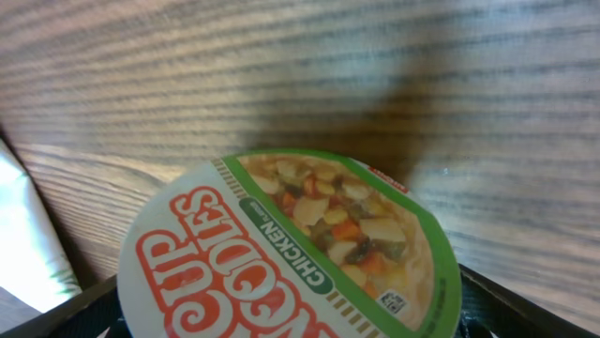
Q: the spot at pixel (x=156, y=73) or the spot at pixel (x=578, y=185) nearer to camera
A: the spot at pixel (x=578, y=185)
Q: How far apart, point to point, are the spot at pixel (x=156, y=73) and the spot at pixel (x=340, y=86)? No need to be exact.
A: ~91 mm
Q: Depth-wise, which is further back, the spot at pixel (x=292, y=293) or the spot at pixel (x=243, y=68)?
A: the spot at pixel (x=243, y=68)
